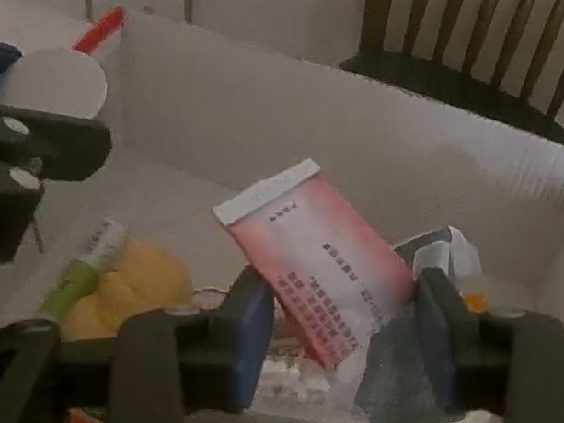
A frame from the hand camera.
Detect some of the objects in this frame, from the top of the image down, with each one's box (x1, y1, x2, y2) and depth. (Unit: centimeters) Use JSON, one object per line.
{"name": "green tube", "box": [38, 219, 126, 321], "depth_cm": 32.8}
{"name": "yellow plush toy", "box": [63, 239, 193, 340], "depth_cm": 30.2}

